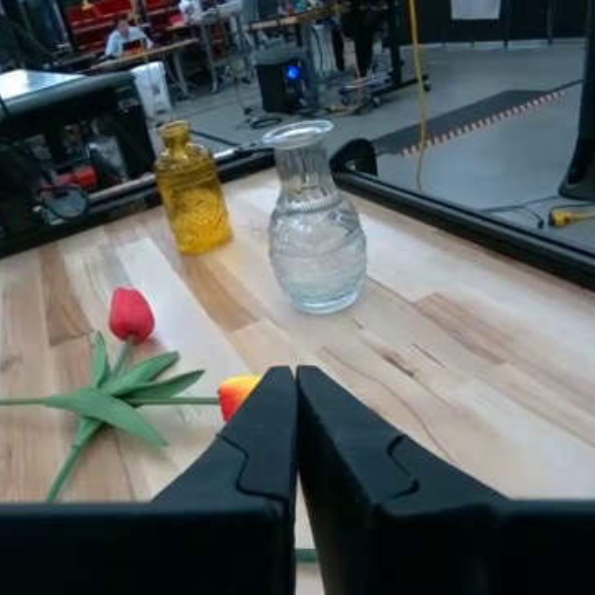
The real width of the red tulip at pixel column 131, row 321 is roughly 3.3 cm.
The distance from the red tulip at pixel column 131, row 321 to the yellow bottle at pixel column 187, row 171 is 18.9 cm.
